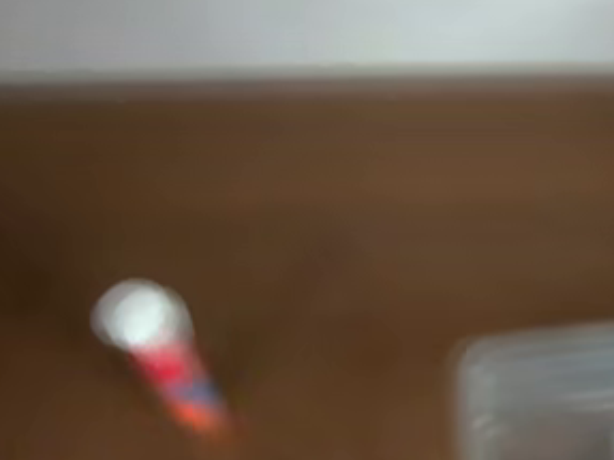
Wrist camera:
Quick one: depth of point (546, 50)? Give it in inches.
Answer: Around 25.1 in.
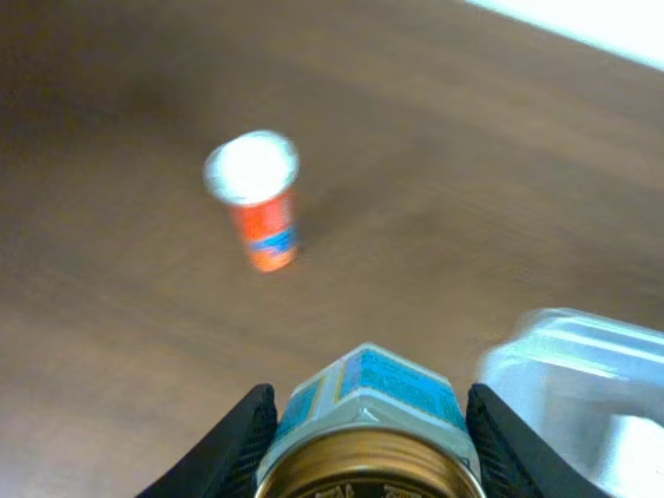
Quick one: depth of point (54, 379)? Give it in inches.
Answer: Around 12.6 in.
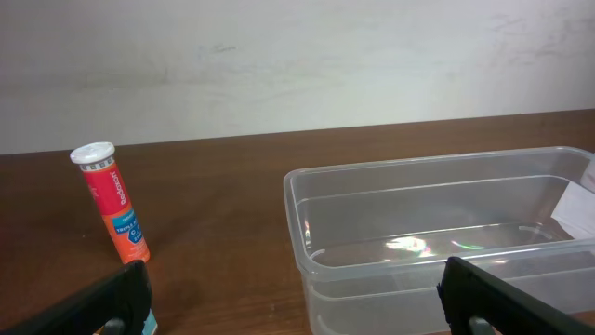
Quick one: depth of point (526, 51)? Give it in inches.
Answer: Around 24.6 in.
